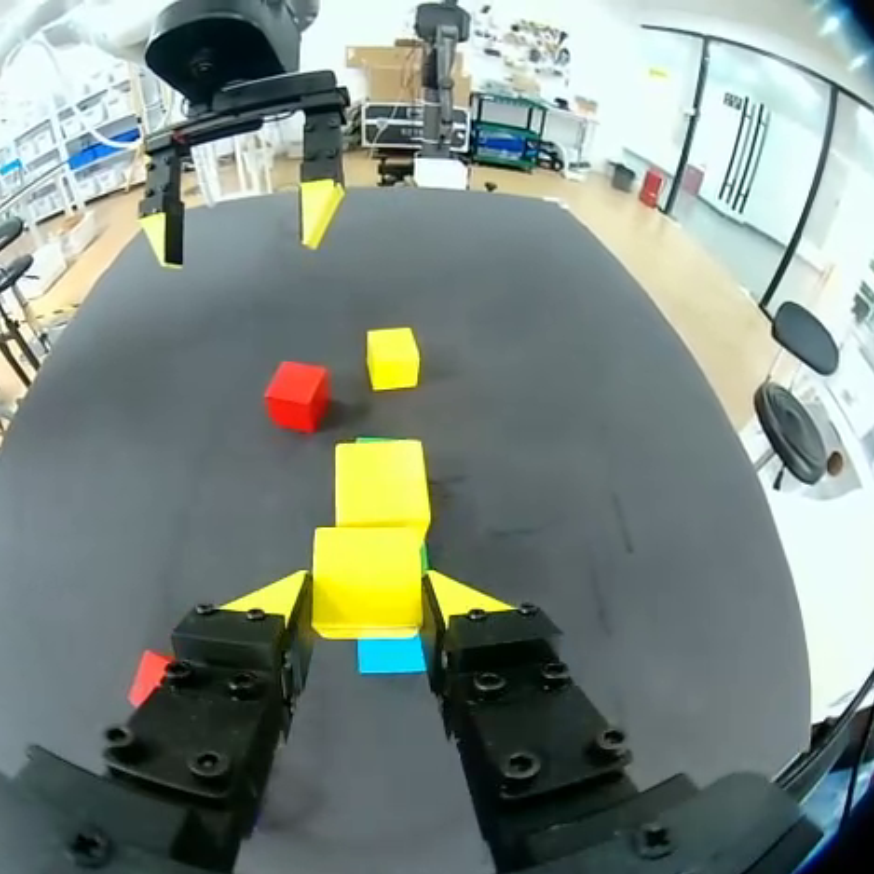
the yellow cube located at (392, 355) camera range: 9.9 inches
the yellow cube located at (392, 355) width (real): 1.3 inches
